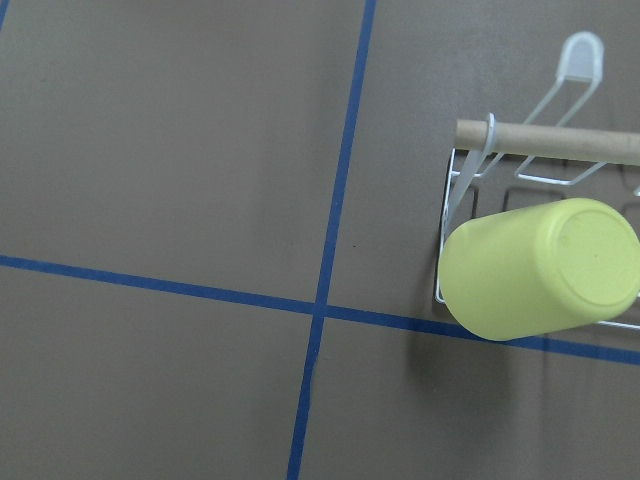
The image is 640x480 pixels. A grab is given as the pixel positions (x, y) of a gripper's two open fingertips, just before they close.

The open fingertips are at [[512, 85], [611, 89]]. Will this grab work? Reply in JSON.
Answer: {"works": true}

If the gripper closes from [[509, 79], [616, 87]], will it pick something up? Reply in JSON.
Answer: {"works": true}

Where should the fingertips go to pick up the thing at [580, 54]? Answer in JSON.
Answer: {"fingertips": [[520, 87], [602, 92]]}

